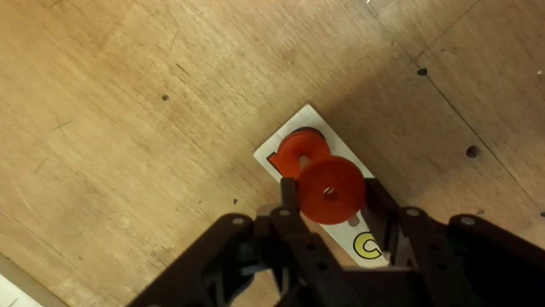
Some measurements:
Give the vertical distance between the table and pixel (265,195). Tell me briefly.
It's 0.0 centimeters up.

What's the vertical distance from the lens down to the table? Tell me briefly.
It's 22.4 centimeters up.

